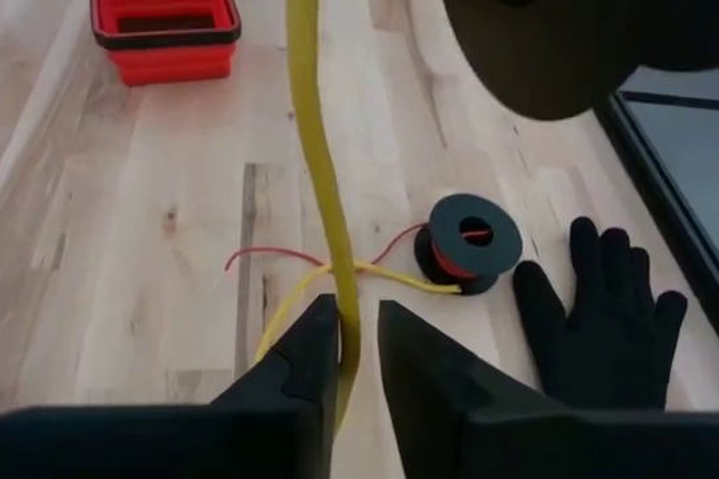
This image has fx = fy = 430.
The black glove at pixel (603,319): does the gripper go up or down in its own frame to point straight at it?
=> In the gripper frame, pointing straight at the black glove at pixel (603,319) requires the gripper to move down.
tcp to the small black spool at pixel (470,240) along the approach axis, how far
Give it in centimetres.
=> 18.9 centimetres or so.
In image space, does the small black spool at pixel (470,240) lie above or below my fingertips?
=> The small black spool at pixel (470,240) appears above the fingertips in the shot.
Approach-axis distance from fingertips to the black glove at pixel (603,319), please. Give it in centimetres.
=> Estimated 16.6 centimetres.
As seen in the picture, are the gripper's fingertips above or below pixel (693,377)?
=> The gripper's fingertips appear above pixel (693,377) in the picture.
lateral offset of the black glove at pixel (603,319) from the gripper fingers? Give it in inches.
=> Approximately 7.4 inches to the right.
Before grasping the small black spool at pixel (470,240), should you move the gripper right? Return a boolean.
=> true
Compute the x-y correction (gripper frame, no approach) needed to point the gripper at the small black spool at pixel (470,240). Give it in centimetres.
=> Move 9.5 centimetres to the right and 5.0 centimetres down.
